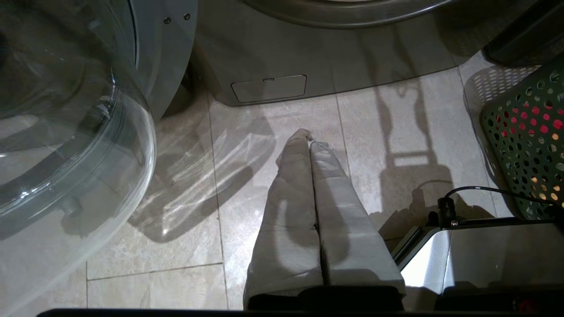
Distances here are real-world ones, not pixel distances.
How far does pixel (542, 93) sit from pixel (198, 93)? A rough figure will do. About 76 centimeters.
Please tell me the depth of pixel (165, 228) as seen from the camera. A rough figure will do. About 73 centimeters from the camera.
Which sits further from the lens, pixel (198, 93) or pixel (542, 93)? The farther one is pixel (198, 93).
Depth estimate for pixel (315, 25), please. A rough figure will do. Approximately 46 centimeters.
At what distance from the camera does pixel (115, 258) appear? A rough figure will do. Roughly 72 centimeters from the viewpoint.
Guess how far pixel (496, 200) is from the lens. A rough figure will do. 71 centimeters from the camera.
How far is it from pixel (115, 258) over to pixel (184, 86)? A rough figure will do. Best guess: 47 centimeters.
